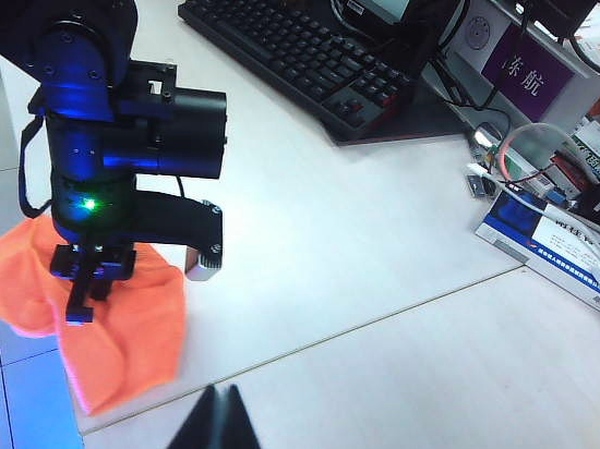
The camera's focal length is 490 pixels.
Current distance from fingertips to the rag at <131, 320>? Distance is 33.5cm.
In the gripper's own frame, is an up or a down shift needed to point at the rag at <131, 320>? Move down.
